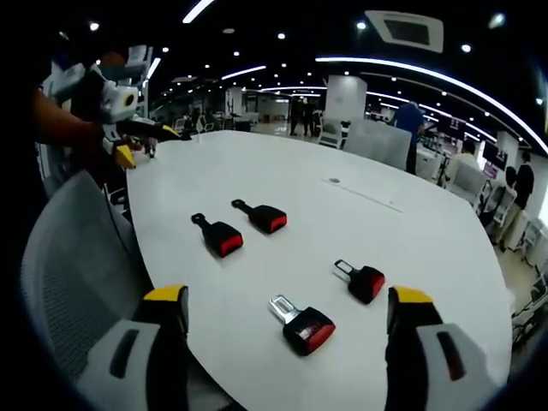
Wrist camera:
Tell me how far into the scene the surface at (142, 158) sits, measured from the camera. 34.0 in
what is the distance from camera to the surface at (290, 104) minus the distance to the surface at (287, 334) 211.0 in
In this picture, how far from the camera is the surface at (360, 79)? 159.6 in
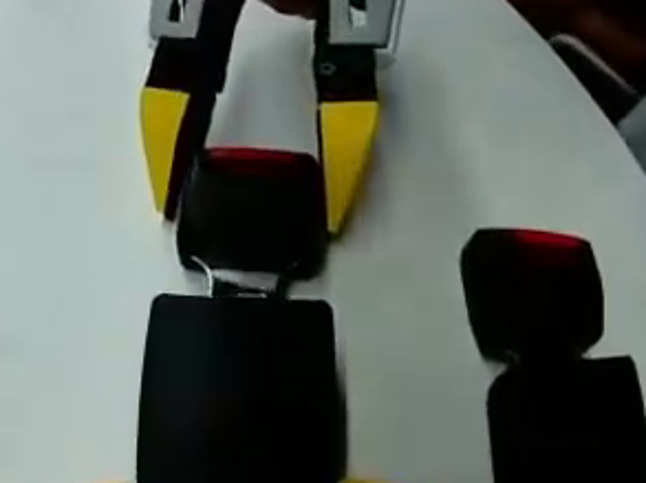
Tell me how far into the scene the surface at (159, 290) sits, measured from the camera. 6.0 in
what is the distance from camera to the surface at (395, 265) minus the distance to the surface at (56, 464) 2.5 in
In this picture, how far from the camera is the surface at (20, 303)? 5.5 in
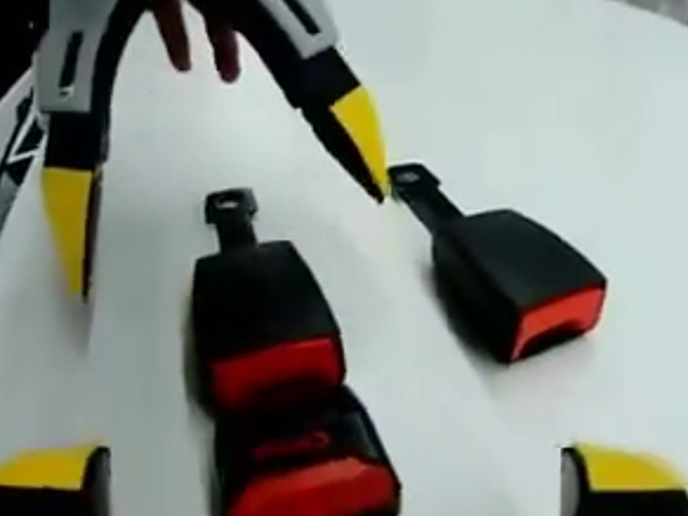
Tell me how far into the scene the surface at (569, 250) sits, measured from the camera. 7.5 in
what is the distance from camera to the surface at (425, 34) minus the distance to the surface at (269, 38) 16.2 in
In this picture, how far from the camera is the surface at (451, 78)? 17.7 in
